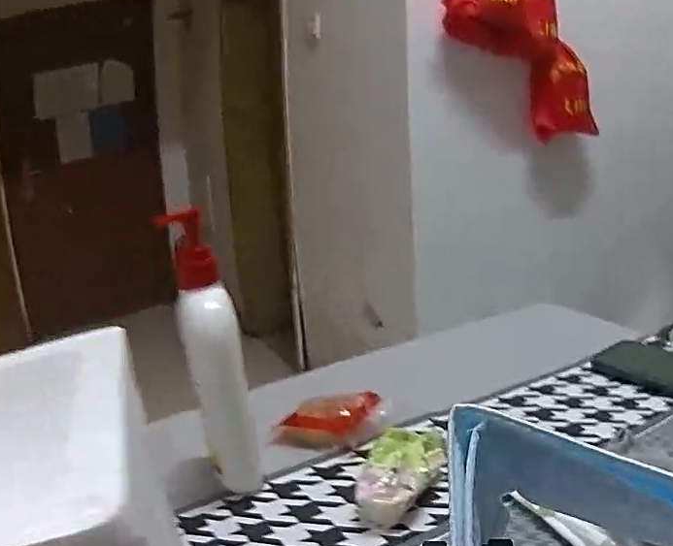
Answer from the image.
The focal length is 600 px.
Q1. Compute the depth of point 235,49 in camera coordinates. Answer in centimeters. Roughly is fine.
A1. ~272 cm.

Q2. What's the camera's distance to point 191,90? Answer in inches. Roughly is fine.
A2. ~134 in.

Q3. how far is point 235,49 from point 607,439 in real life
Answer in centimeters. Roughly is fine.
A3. ~270 cm.

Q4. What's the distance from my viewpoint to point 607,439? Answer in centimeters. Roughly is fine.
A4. ~41 cm.

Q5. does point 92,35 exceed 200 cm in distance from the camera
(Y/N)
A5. Y.

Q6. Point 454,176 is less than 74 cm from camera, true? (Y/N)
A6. N.

